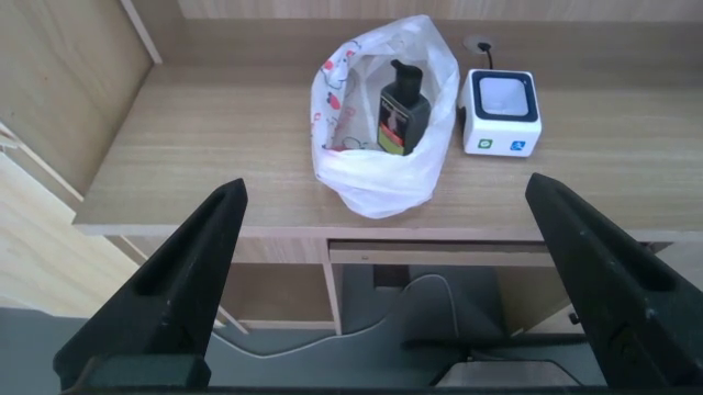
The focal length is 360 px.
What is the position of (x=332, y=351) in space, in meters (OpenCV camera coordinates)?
(-0.052, 0.420, 1.058)

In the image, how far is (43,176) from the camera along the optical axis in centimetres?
46.8

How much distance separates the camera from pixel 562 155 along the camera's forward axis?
0.533 metres

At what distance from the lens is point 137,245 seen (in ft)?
1.793

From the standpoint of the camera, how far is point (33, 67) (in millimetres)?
438

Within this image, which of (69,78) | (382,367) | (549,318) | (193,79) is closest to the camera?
(69,78)

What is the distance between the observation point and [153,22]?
0.615 m

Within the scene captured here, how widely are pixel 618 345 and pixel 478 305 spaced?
113.2 centimetres

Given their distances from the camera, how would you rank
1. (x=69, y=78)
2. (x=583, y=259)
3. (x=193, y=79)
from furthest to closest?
1. (x=193, y=79)
2. (x=69, y=78)
3. (x=583, y=259)

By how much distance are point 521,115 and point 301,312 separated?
2.476ft

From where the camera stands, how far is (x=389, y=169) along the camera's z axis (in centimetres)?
41.2

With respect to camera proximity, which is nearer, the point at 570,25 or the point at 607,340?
the point at 607,340

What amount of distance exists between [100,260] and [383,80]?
0.603m

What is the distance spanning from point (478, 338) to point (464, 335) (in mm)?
41

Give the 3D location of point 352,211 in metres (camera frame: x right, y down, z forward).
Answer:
(0.002, 0.007, 0.477)

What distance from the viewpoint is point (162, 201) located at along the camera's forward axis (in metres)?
0.485

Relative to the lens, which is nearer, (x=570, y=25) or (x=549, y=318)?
(x=570, y=25)

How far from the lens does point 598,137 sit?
1.815 ft

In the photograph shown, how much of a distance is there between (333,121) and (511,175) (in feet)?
0.851

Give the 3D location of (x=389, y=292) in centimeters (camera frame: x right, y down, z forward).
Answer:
(12.3, 27.1, 115.4)

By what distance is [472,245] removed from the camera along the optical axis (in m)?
0.540

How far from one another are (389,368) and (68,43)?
997mm

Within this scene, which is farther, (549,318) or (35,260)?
(549,318)
